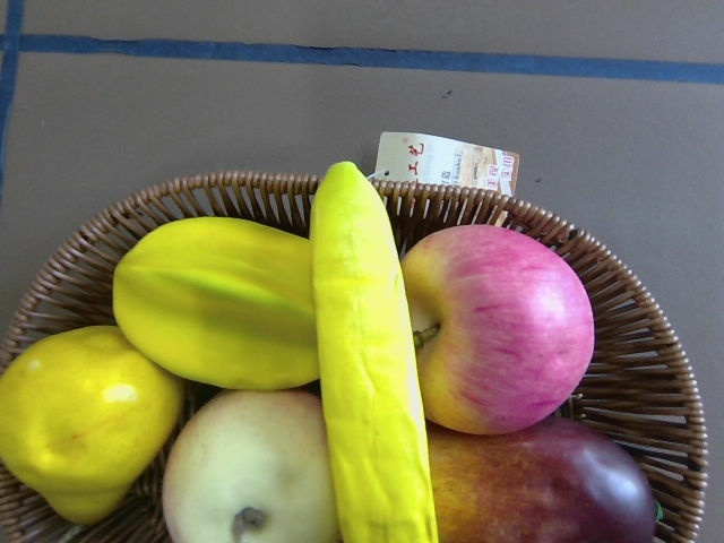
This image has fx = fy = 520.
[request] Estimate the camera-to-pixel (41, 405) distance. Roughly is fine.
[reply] ~193 mm
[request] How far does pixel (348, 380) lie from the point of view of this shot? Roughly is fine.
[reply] ~173 mm
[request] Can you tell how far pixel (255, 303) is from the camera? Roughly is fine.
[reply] ~203 mm
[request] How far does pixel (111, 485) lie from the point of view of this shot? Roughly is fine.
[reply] ~204 mm
